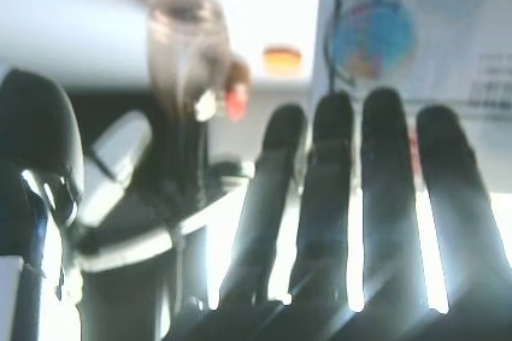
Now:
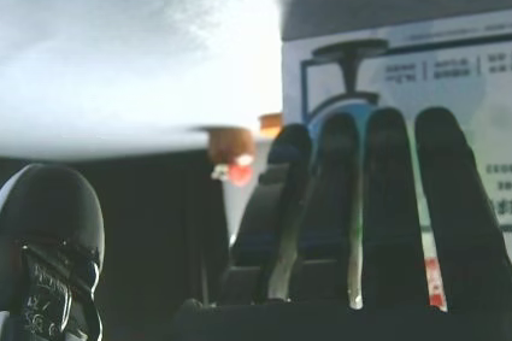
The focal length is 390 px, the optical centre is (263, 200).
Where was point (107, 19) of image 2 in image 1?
out of view
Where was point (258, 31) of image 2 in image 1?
out of view
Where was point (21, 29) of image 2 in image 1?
out of view
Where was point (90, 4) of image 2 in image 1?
out of view
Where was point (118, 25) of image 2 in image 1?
out of view
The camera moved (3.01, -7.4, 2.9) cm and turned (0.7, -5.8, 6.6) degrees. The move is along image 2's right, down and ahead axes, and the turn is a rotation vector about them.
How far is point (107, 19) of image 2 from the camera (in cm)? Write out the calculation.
In image 1: out of view, so can't triangulate
Depth by eye: about 17.2 cm
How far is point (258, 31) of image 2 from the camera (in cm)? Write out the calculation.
In image 1: out of view, so can't triangulate
Depth by eye: about 18.6 cm
